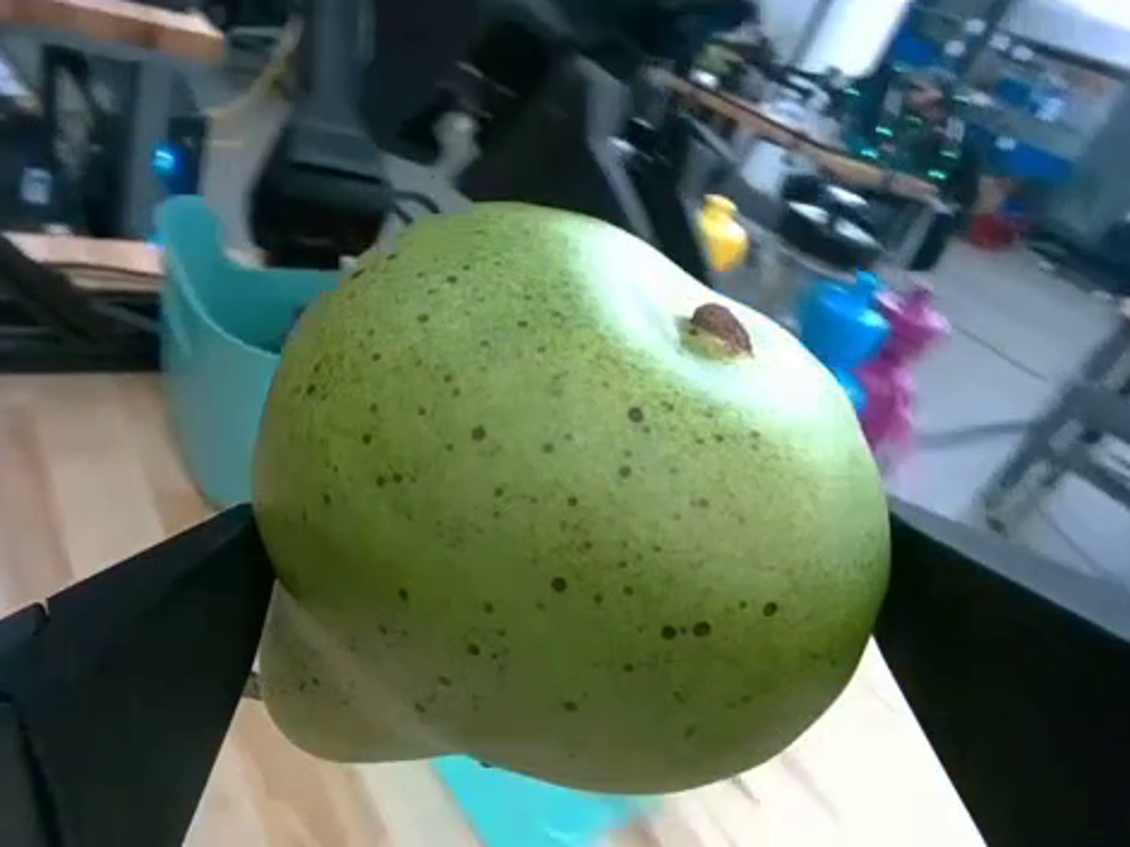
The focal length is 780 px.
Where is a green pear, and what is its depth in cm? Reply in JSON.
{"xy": [572, 512], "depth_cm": 7.8}
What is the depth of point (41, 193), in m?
1.944
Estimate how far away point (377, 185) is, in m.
0.501
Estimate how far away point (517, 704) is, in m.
0.083
